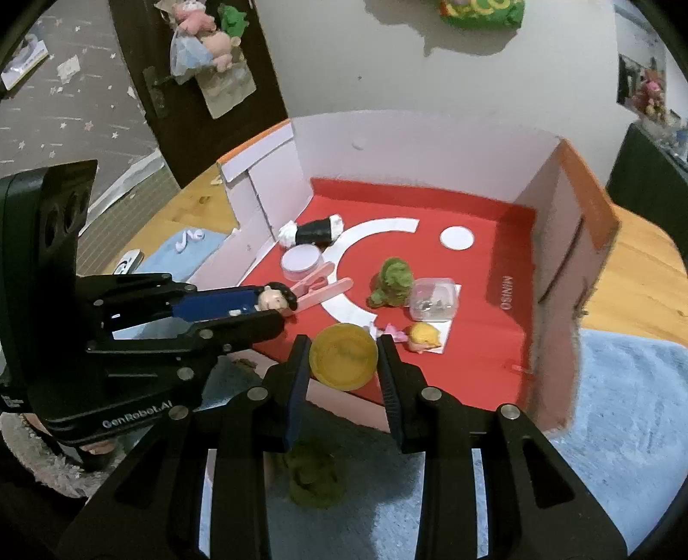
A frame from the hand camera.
> So how far away from us is the yellow round cup near (344,361) in this picture?
11.4 centimeters
> Tell me the distance from the camera to pixel (478,261).
21.3 centimeters
> Which one is closer up, pixel (508,250) or pixel (219,137)?
pixel (508,250)
> Depth-wise, pixel (410,186) or pixel (514,136): which comes first?
pixel (514,136)
> Say how far pixel (514,136) is from the yellow round cup near (344,361).
22.0 centimeters
> Is pixel (441,405) at less than 4 centimeters from the camera?
no
> Please give distance of pixel (478,261) from pixel (441,405).
17.6 centimeters
